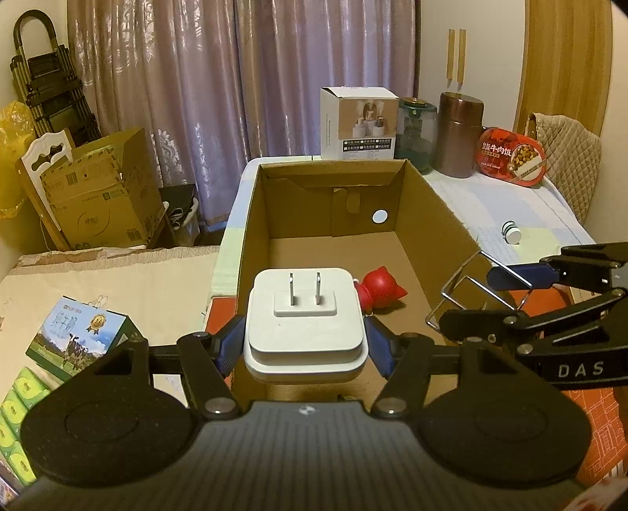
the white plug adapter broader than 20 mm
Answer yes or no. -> Yes.
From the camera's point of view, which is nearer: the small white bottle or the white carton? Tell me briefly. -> The small white bottle is in front.
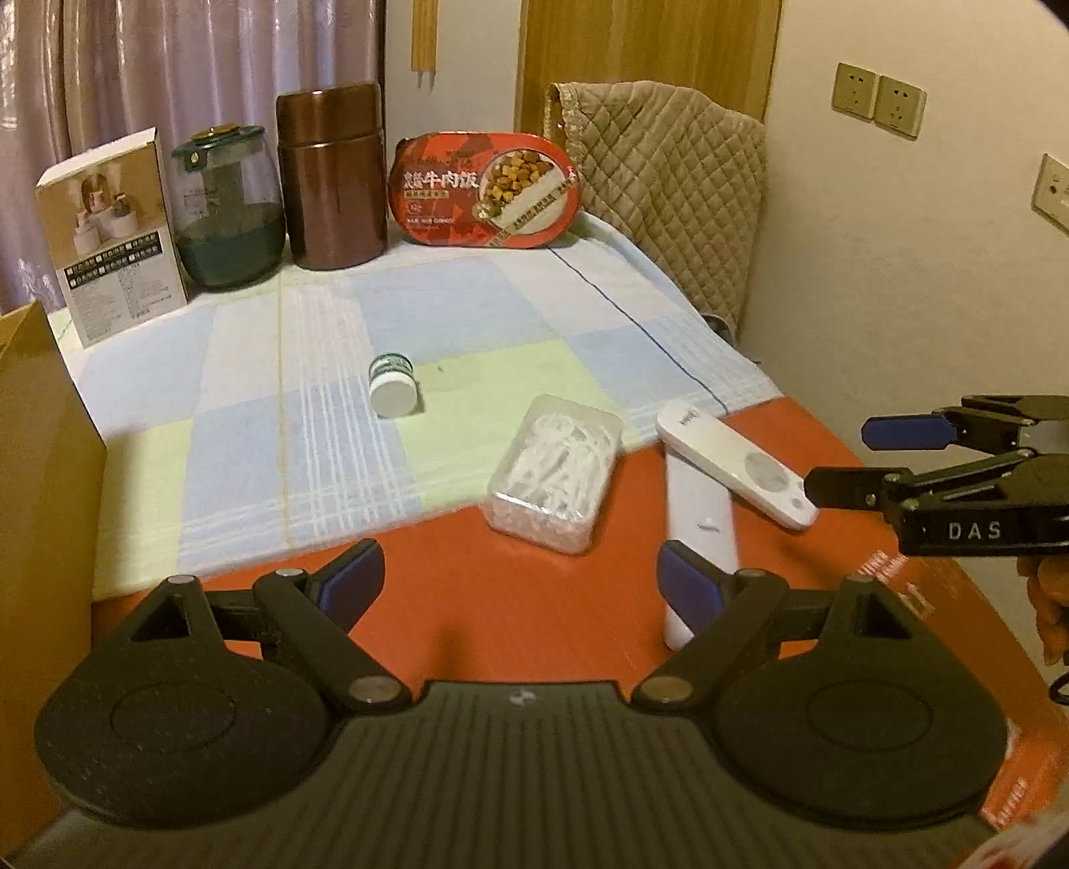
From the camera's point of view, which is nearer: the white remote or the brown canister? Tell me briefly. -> The white remote is in front.
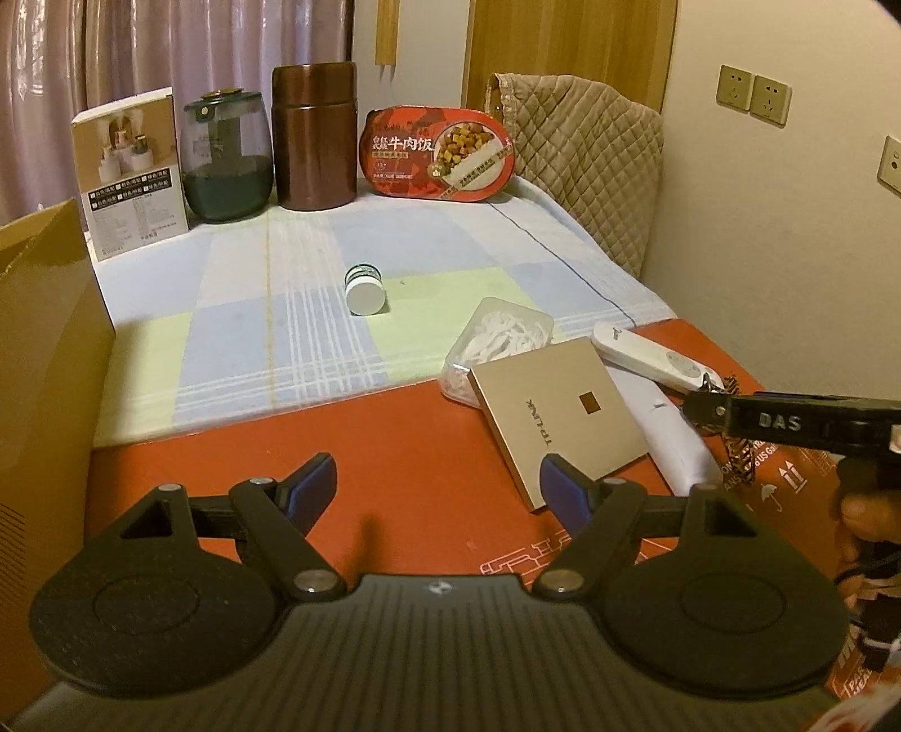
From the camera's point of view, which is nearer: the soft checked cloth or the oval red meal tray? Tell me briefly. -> The soft checked cloth is in front.
